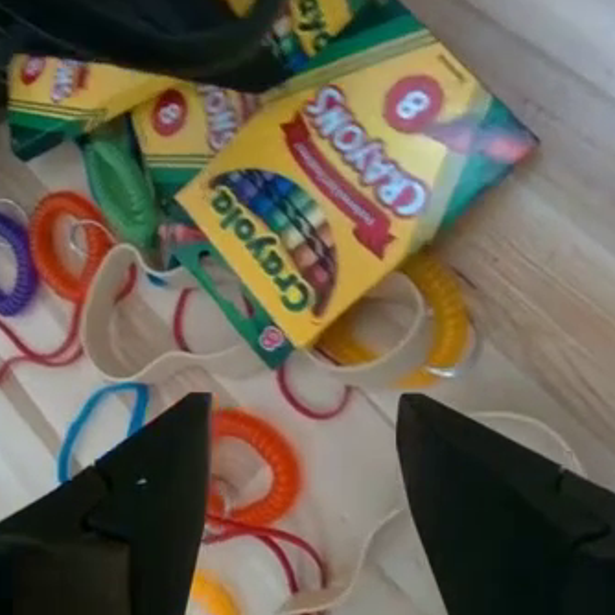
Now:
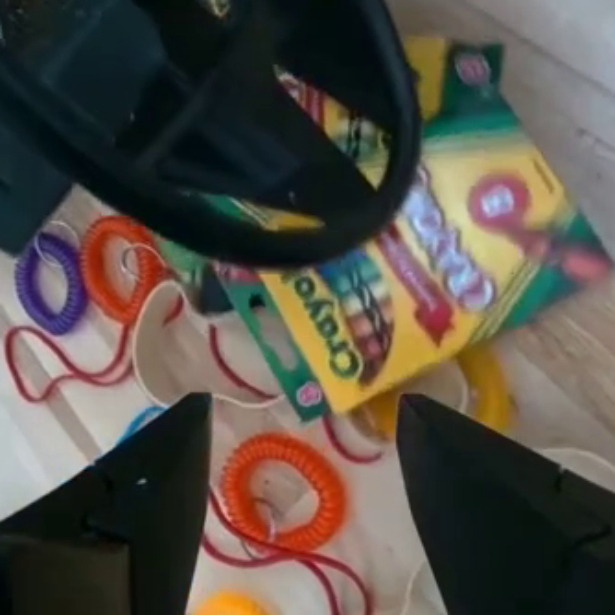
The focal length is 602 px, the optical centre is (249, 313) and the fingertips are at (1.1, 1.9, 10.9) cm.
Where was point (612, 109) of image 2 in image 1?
[552, 77]
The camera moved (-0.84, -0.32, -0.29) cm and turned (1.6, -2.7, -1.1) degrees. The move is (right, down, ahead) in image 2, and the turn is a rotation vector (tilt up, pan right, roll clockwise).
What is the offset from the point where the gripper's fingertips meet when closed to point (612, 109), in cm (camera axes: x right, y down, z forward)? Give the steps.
Same point in image 1: (552, 77)
Lens distortion: small
With the camera's turn undone = (552, 77) rotated by (-1.6, 2.7, 1.1) degrees = (589, 97)
Shift in x = 589 - 612 = -23 px
Pixels from centre = 589 - 249 = 340 px
Depth = (focal length * move right - pixels from centre * move ahead) / shift = (602 * (-0.84) - 340 * (-0.29)) / (-23) = (-505.68 - (-98.6)) / (-23) = -407.08 / (-23) = 17.7 cm
Right of the camera ~ 10.8 cm
Down from the camera ~ -6.1 cm
From the fingertips = (right, down, depth) - fingertips = (10.8, -6.1, 17.7) - (1.1, 1.9, 10.9) = (9.7, -8.0, 6.8) cm
Is that point where the fingertips would close? no
